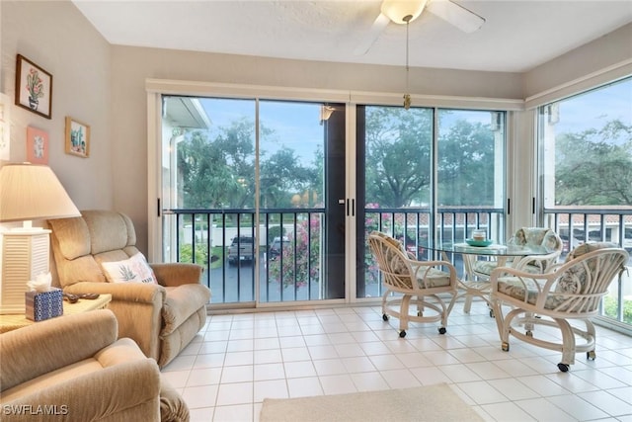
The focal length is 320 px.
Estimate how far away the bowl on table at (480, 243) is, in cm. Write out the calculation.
Opposite edges: (466, 242), (491, 243)
True size ~ 22.7 cm
Size in the image = sqrt((491 - 466)**2 + (243 - 242)**2) = 25 px
Distance from the camera = focal length * true size / size in the image = 320 * 22.7 / 25 = 290.6 cm
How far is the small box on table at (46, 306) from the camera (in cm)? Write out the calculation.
Opposite edges: (25, 304), (63, 304)
True size ~ 17.6 cm
Size in the image = 63 - 25 = 38 px
Distance from the camera = focal length * true size / size in the image = 320 * 17.6 / 38 = 148.2 cm
